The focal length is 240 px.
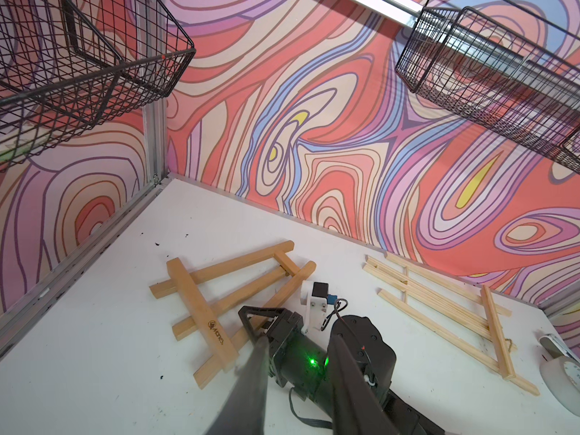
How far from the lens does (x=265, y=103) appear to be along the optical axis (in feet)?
1.736

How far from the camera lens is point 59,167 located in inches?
15.16

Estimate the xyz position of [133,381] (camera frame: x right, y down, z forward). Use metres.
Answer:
(-0.203, 0.201, 0.328)

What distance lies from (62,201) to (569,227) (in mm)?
1093

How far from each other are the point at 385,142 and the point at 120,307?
1.901ft

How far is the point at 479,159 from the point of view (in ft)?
1.749

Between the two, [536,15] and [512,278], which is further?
[512,278]

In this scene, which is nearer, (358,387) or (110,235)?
(358,387)

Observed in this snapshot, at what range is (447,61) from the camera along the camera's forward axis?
438mm

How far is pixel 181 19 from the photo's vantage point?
18.05 inches

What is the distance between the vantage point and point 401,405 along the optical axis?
0.284 metres

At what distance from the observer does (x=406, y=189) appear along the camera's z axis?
1.961ft

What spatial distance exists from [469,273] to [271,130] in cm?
69.7

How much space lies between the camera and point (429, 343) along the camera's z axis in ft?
1.665

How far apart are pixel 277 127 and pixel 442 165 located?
1.286 feet

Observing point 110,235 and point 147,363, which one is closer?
point 147,363

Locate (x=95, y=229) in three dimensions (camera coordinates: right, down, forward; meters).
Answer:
(-0.391, 0.023, 0.507)

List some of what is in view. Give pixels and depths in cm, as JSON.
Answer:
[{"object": "easel", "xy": [206, 313], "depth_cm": 36.8}]
